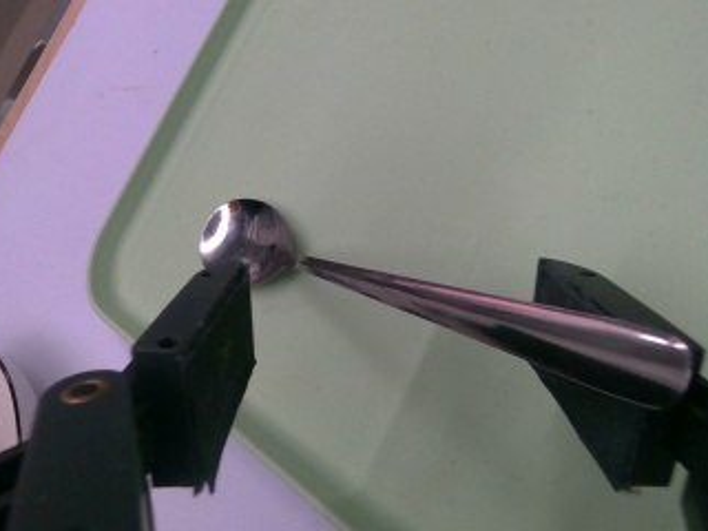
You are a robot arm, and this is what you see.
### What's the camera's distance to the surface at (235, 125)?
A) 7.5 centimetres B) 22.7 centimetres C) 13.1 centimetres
B

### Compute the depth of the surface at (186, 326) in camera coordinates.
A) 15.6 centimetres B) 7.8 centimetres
B

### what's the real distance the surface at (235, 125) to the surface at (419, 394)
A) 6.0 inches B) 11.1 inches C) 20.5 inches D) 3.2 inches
A

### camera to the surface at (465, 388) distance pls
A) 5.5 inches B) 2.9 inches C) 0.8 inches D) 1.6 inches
A

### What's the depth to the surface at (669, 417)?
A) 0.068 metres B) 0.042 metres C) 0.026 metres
A

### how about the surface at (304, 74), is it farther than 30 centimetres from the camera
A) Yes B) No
B

